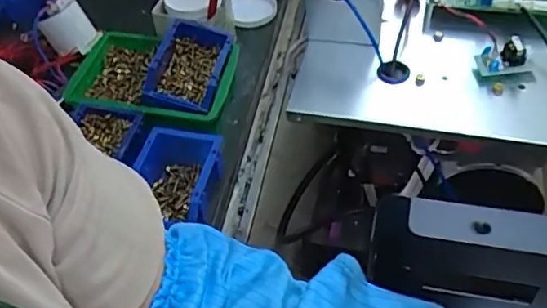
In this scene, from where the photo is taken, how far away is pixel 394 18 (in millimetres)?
618

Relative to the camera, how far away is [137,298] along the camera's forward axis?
11.18 inches

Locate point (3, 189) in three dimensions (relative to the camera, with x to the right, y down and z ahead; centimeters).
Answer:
(-10.8, 1.4, 23.1)

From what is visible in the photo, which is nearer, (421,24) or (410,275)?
(410,275)

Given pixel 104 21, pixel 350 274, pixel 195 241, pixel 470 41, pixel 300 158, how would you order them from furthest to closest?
pixel 104 21 > pixel 300 158 > pixel 470 41 > pixel 195 241 > pixel 350 274

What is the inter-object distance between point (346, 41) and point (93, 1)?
29.42 inches

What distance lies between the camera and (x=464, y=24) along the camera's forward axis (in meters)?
0.54

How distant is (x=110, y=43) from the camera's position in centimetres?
94.7

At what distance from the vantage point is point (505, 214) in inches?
9.39

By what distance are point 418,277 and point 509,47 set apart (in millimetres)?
286

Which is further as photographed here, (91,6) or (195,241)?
(91,6)

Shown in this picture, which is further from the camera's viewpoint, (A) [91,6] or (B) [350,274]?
(A) [91,6]

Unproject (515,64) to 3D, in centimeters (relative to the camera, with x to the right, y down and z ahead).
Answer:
(21.3, -7.9, 50.2)

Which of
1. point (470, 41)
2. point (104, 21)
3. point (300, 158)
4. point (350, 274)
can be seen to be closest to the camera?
point (350, 274)

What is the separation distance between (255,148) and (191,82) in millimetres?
148

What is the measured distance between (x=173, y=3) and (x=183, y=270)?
2.275 ft

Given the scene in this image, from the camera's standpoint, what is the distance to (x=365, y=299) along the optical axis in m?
0.27

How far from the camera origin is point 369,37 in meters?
0.53

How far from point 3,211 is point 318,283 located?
152 mm

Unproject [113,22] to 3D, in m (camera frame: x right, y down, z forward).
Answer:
(-0.299, -0.245, 1.068)

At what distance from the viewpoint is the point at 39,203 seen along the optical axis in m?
0.24

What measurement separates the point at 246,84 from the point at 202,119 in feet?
0.65

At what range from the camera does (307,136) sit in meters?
0.89
